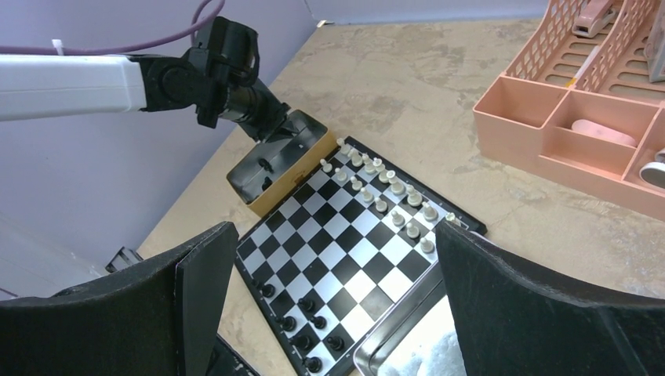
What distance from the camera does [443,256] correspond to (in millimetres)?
140

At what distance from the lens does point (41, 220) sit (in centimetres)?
60.1

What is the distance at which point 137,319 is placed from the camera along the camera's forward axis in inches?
3.02

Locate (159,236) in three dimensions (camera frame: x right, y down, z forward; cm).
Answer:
(-36.7, 8.9, 69.3)

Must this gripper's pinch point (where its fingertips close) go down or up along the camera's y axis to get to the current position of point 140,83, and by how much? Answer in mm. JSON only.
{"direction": "up", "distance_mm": 132}

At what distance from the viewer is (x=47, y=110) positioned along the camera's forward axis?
1.029 ft

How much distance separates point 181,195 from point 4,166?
0.282m

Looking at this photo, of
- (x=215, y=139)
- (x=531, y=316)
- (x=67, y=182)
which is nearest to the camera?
(x=531, y=316)

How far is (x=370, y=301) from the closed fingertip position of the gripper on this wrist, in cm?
28.9

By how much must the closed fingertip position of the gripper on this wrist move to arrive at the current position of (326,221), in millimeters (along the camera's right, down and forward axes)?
(-17, 26, 358)

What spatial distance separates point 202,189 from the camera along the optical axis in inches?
28.21

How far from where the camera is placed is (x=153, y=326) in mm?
83

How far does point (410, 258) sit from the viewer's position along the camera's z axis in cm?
42.0

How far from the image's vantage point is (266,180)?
1.923 ft

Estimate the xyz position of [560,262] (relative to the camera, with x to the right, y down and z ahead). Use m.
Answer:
(0.238, 0.074, 0.363)

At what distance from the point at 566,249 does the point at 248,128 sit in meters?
0.453

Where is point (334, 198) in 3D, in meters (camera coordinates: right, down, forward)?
(-0.007, 0.008, 0.525)

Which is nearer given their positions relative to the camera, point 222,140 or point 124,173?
point 124,173

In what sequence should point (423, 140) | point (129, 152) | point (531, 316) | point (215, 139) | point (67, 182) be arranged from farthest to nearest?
point (215, 139) > point (129, 152) > point (67, 182) > point (423, 140) > point (531, 316)

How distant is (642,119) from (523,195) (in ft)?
0.445

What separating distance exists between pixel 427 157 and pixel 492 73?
0.614ft

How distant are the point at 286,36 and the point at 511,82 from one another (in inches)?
25.05

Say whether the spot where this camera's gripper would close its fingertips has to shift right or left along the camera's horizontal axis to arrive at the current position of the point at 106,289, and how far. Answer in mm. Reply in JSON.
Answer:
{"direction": "left", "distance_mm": 50}

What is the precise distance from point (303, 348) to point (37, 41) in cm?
62.4

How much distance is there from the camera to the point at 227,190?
0.678 m

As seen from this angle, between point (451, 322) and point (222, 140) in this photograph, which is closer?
point (451, 322)

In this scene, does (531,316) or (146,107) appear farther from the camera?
(146,107)
